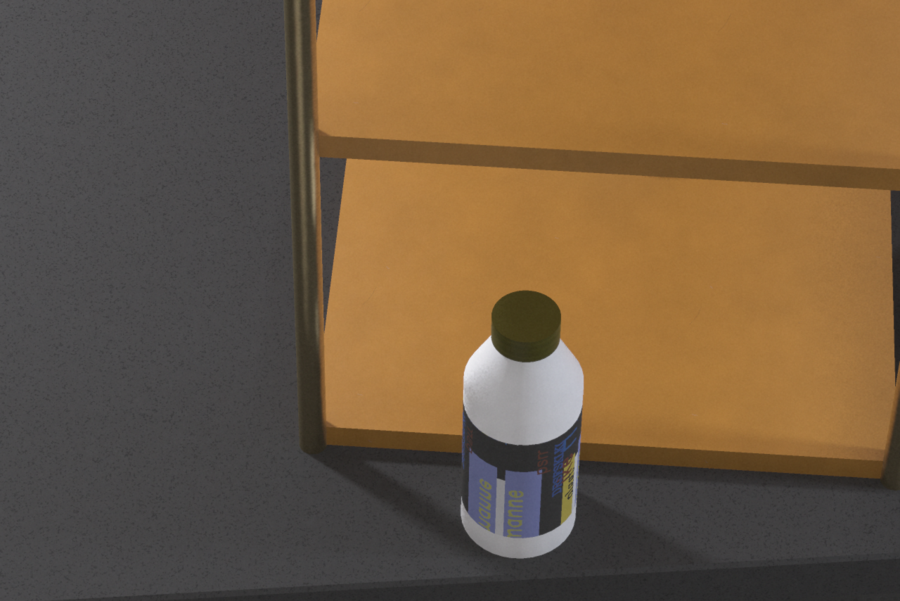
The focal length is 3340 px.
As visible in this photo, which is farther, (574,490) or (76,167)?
(76,167)

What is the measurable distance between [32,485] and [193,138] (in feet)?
0.77

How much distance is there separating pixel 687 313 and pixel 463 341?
0.358 ft

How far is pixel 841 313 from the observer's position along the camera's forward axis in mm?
1599

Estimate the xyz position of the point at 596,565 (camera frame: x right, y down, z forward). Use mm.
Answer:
(66, 120, 1513)

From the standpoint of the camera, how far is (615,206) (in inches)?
64.77

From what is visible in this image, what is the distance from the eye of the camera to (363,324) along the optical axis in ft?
5.22

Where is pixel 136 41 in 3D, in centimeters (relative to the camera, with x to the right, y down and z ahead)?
(-16.4, -13.5, 173.9)

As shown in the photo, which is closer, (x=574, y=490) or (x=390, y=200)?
(x=574, y=490)

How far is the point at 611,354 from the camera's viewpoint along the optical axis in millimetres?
1581

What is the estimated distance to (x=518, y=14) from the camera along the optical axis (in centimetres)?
145.7

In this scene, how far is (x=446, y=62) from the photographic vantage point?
143.7 cm

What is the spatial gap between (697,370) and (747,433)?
44mm

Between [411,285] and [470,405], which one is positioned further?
[411,285]

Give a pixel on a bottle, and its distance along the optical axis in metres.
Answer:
[521,431], 1.448 metres

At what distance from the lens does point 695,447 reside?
1543 mm

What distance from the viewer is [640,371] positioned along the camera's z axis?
1573mm

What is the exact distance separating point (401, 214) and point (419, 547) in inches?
7.77
